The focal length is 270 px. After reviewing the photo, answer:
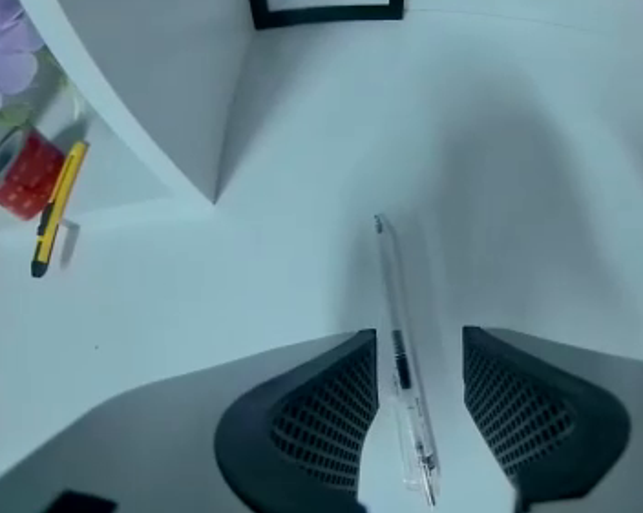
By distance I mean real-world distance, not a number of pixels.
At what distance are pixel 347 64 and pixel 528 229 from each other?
0.190 meters

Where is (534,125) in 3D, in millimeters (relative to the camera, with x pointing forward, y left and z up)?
(148, -155, 96)

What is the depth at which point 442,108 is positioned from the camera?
165 millimetres

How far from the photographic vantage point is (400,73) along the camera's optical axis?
0.182 metres

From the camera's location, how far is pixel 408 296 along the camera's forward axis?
137 millimetres

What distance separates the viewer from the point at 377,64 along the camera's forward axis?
0.189 meters

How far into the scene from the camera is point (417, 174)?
0.154m

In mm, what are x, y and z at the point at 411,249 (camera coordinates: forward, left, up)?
(143, -47, 3)

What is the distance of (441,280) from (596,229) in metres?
0.116

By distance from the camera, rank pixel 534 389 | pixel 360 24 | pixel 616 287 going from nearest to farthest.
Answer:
1. pixel 534 389
2. pixel 616 287
3. pixel 360 24

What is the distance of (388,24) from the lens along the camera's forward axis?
0.208m

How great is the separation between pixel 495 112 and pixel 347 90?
116mm

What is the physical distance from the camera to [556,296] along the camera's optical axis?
0.118 m

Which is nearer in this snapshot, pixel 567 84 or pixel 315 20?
pixel 567 84

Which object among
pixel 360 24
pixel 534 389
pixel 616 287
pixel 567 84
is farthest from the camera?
pixel 360 24

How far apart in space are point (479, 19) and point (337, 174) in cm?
26.0

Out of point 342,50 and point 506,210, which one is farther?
point 342,50

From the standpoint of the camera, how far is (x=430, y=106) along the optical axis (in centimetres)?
16.7

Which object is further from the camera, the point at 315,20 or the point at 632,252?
the point at 315,20

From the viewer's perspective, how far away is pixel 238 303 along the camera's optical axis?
6.06 inches

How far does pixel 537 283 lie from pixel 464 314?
47 mm

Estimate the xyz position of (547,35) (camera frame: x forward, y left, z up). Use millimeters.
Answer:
(176, -242, 251)

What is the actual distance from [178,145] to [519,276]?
0.194 metres
